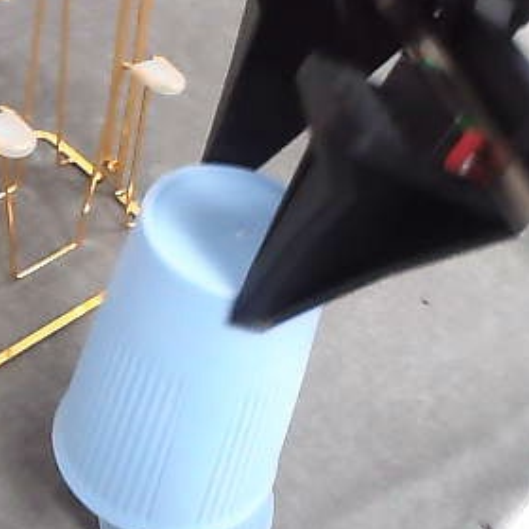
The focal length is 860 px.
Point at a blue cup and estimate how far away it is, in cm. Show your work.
Pixel: (172, 416)
Edge pixels: (82, 355), (294, 405)
Span in the image = √((294 − 82)² + (405 − 355)²) = 218 px
Physical span ≈ 7.5 cm
Depth = focal length × physical span / span in the image = 860 × 7.5 / 218 = 29.6 cm
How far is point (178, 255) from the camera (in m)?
0.253
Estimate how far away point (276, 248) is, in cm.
23.4
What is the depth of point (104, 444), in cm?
29.8
